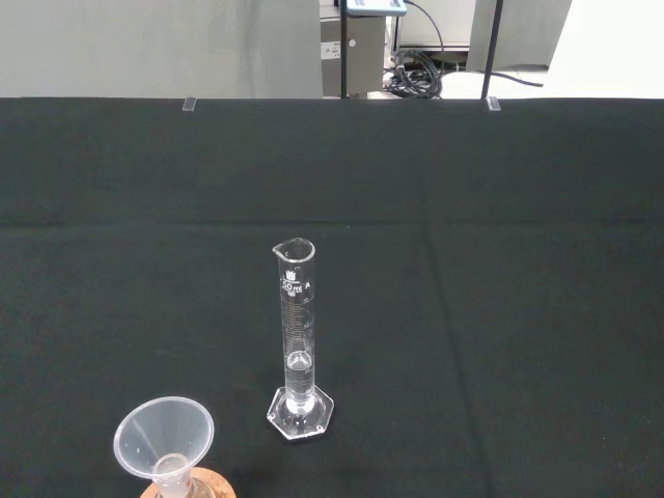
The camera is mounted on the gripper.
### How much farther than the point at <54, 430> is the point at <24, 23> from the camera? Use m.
0.688 meters

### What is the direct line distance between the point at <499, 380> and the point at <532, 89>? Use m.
1.805 meters

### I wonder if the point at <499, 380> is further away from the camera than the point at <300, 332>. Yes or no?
Yes

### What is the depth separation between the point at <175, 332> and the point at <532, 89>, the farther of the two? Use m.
1.549 meters

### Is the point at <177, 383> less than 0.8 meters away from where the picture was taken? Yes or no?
Yes

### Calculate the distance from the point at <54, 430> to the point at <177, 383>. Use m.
0.112 meters

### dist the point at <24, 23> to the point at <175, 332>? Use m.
0.917 meters

